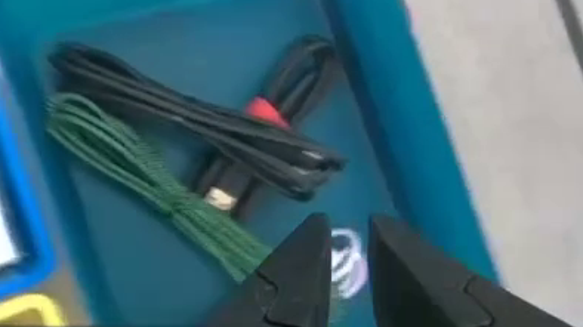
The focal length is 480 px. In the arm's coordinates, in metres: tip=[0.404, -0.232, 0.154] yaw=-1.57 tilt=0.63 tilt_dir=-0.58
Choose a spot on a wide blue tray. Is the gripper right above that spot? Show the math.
Wide blue tray: pixel (413, 114)
Going straight down, the gripper lands at: (217, 226)
Offset right in the image: about 0.104 m
Offset up in the image: about 0.062 m
Image right, in the arm's axes = (cos(yaw), sin(yaw)) = (cos(-1.57), sin(-1.57)) = (0.001, -1.000)
Image up, in the arm's axes = (-sin(yaw), cos(yaw)) = (1.000, 0.001)
Move = offset right * image right + offset up * image up = 0.104 * (0.001, -1.000) + 0.062 * (1.000, 0.001) = (0.062, -0.104) m
New position = tip + move = (0.404, -0.232) + (0.062, -0.104) = (0.466, -0.336) m
Length of the move = sqrt(0.062^2 + (-0.104)^2) = 0.121 m
Lined up (within 0.02 m)? 0.121 >= 0.02, so no
